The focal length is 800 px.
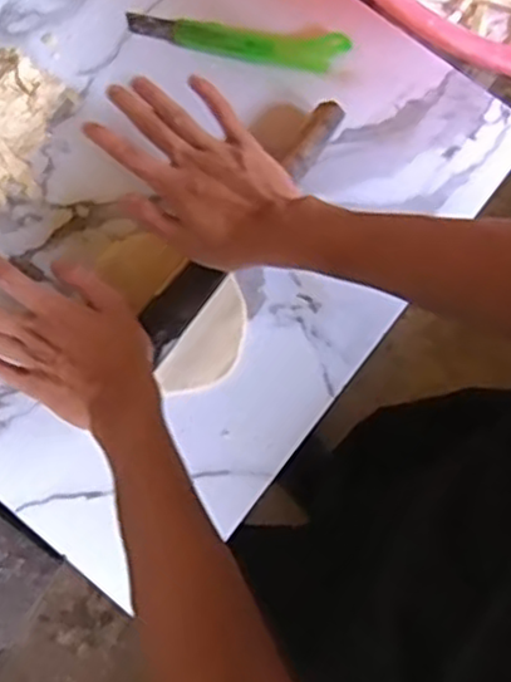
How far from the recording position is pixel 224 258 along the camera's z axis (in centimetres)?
56.8

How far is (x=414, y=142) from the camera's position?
2.150 feet

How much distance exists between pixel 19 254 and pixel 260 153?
0.21m

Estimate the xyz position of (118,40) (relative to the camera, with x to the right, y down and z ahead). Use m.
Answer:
(-0.116, -0.254, 0.643)

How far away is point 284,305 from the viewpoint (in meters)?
0.64

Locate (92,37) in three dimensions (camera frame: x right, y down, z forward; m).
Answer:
(-0.138, -0.258, 0.644)

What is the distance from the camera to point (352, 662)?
55.8 cm

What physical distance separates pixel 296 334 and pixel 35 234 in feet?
0.73

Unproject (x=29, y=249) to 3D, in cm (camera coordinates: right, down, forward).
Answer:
(-18.3, -7.6, 62.8)

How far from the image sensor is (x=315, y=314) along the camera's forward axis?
2.087 feet

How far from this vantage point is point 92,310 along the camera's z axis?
0.56m

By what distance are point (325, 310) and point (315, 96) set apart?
0.18 meters

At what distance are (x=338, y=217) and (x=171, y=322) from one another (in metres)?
0.15

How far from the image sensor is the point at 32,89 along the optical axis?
2.036ft

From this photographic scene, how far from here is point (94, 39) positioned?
0.64 metres

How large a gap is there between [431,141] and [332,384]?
8.51 inches

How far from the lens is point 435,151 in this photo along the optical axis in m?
0.65
